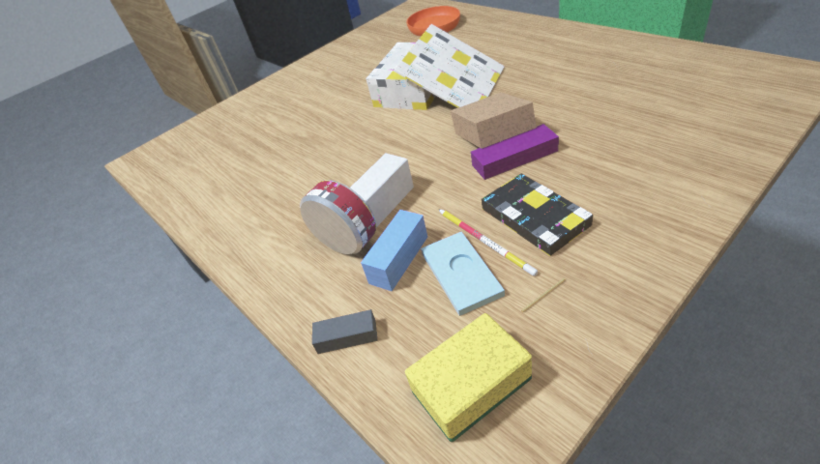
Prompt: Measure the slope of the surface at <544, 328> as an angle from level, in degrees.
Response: 0 deg

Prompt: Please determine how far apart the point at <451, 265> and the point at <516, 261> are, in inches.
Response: 3 inches

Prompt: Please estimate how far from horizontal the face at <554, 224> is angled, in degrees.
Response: 0 deg

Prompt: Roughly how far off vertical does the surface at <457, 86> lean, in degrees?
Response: 59 deg

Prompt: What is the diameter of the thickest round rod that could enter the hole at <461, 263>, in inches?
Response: 1 inch

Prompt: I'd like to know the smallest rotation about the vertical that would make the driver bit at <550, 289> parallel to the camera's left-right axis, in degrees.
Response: 35 deg

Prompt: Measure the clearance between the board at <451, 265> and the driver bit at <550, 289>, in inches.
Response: 1 inch

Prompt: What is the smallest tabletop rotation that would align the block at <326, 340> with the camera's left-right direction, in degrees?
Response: 8 deg

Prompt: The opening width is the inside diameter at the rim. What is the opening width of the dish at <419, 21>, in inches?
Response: 4 inches

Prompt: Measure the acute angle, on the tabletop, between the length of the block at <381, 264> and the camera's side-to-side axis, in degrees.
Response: 62 deg

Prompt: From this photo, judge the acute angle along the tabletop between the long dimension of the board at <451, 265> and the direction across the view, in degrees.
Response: 68 deg

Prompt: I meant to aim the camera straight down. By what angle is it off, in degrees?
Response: 47 deg

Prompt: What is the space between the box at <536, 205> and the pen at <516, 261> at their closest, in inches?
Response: 1 inch

